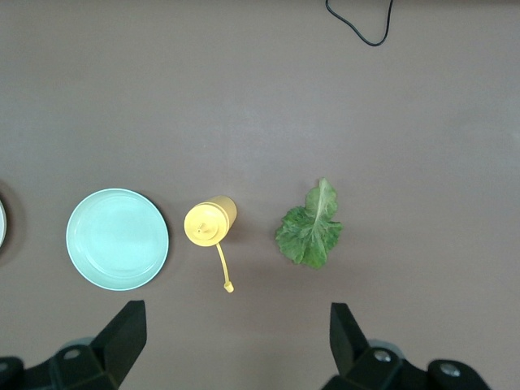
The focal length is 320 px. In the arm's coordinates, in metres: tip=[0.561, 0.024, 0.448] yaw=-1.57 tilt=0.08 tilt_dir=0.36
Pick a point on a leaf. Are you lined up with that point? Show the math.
Leaf: at (310, 230)
Going straight down, the gripper lands at: (260, 216)
Error right in the image ≈ 0.095 m
Error up in the image ≈ -0.024 m
Image right, in the arm's axes = (cos(yaw), sin(yaw)) = (cos(-1.57), sin(-1.57)) = (0.001, -1.000)
Image up, in the arm's axes = (-sin(yaw), cos(yaw)) = (1.000, 0.001)
Move = error right × image right + error up × image up = 0.095 × (0.001, -1.000) + (-0.024) × (1.000, 0.001) = (-0.024, -0.095) m
Target = tip + move = (0.561, 0.024) + (-0.024, -0.095) = (0.537, -0.071) m
Distance to move = √((-0.024)² + (-0.095)²) = 0.098 m
Lined up (within 0.02 m)? 0.098 ≥ 0.02, so no
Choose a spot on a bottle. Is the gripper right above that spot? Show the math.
Bottle: at (210, 222)
Going straight down, the gripper lands at: (260, 216)
Error right in the image ≈ -0.067 m
Error up in the image ≈ 0.011 m
Image right, in the arm's axes = (cos(yaw), sin(yaw)) = (cos(-1.57), sin(-1.57)) = (0.001, -1.000)
Image up, in the arm's axes = (-sin(yaw), cos(yaw)) = (1.000, 0.001)
Move = error right × image right + error up × image up = -0.067 × (0.001, -1.000) + 0.011 × (1.000, 0.001) = (0.011, 0.067) m
Target = tip + move = (0.561, 0.024) + (0.011, 0.067) = (0.572, 0.091) m
Distance to move = √(0.011² + 0.067²) = 0.068 m
Lined up (within 0.02 m)? 0.068 ≥ 0.02, so no
